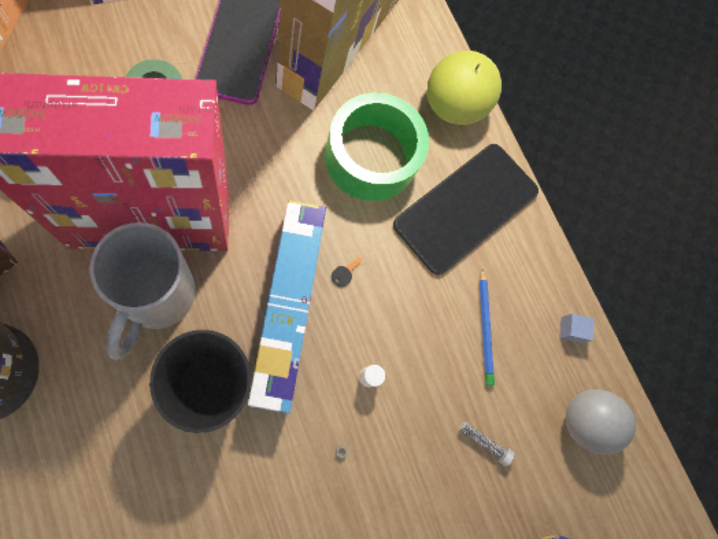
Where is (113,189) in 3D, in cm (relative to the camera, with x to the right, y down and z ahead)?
(-17.6, -5.7, 39.6)

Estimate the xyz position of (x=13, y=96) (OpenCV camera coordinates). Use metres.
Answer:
(-0.218, -0.109, 0.341)

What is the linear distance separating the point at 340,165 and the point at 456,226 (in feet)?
0.454

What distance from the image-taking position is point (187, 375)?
1.734 feet

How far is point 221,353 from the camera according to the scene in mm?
516

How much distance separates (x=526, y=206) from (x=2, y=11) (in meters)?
0.584

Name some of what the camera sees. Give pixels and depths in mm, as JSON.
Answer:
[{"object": "cup", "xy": [200, 381], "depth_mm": 529}, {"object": "box", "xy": [103, 154], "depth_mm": 343}, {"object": "pencil", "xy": [487, 331], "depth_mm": 585}, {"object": "cube", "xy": [577, 328], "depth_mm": 587}]

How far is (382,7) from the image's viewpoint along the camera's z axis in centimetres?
61.6

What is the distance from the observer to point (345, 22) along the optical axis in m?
0.517

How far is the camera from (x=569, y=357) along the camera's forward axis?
0.602m

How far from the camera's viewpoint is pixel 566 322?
0.597 meters

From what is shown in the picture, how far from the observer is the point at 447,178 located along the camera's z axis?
616 millimetres

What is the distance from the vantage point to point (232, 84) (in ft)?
1.968
